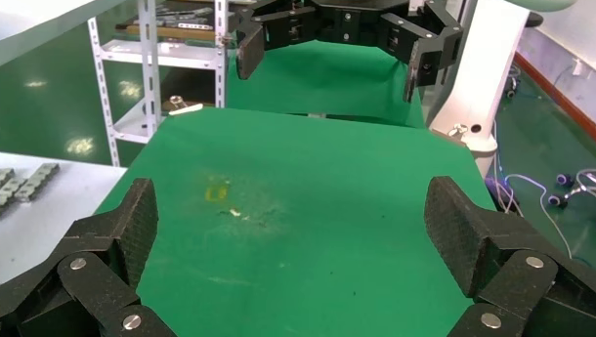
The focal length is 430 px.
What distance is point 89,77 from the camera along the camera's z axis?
107.84 inches

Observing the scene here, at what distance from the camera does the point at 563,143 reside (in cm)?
280.0

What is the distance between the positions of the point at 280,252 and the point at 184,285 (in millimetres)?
132

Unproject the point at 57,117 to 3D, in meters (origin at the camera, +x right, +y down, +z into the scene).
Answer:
(-1.357, -0.286, 2.274)

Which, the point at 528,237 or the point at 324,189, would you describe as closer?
the point at 528,237

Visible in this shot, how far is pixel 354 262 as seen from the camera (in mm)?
562

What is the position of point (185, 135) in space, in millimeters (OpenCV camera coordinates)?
(-208, -61, 768)

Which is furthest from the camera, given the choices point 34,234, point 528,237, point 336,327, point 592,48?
point 592,48

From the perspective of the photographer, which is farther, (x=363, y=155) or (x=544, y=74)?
(x=544, y=74)

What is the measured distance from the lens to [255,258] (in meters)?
0.545

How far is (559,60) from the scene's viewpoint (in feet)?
10.863

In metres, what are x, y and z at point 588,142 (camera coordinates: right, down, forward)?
(1.825, -0.167, 2.833)

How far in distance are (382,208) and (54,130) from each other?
82.32 inches

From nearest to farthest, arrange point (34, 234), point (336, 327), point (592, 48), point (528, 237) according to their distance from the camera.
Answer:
point (528, 237) < point (336, 327) < point (34, 234) < point (592, 48)

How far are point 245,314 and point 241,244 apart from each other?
0.107 meters

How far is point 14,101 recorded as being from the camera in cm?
237.5

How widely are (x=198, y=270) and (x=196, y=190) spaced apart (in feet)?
0.513

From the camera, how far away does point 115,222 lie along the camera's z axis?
12.4 centimetres

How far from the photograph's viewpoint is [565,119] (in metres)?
3.081

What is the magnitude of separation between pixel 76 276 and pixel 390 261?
0.511 m

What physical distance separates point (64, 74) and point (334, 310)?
9.458 feet

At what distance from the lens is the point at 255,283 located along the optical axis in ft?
1.678

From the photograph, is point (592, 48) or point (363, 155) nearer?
point (363, 155)
